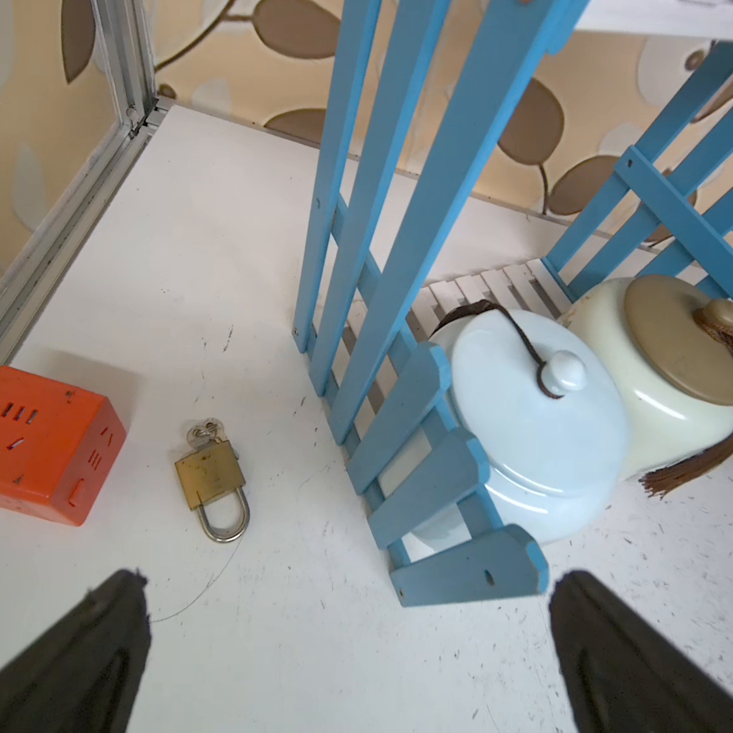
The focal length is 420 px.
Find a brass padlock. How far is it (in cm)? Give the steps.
Pixel: (209, 475)
Edges: (194, 425), (232, 540)
Size in pixels = sqrt((232 - 194)**2 + (540 - 425)**2) = 121 px
True size ~ 7.6 cm
Distance = focal length * true size / size in pixels = 420 * 7.6 / 121 = 26.4 cm
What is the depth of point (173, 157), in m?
0.424
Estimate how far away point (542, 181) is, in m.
0.525
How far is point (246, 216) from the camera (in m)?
0.408
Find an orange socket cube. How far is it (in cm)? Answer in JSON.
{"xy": [32, 446], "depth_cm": 21.5}
